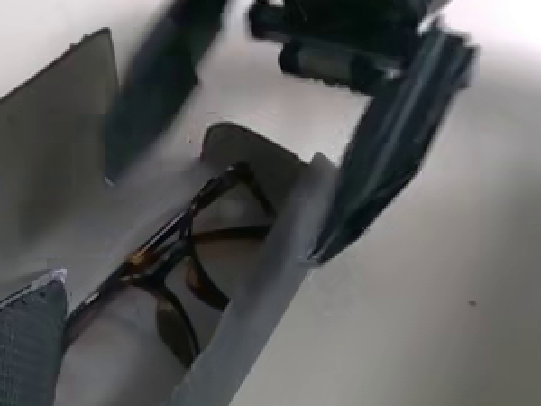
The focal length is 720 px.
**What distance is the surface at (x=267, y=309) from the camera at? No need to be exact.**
roughly 8 inches

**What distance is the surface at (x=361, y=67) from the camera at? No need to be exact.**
roughly 9 inches

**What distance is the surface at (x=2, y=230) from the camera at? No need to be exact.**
roughly 9 inches

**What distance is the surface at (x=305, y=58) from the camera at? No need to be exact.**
roughly 9 inches

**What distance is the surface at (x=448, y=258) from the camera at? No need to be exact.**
roughly 11 inches

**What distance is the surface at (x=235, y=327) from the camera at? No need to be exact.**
roughly 8 inches

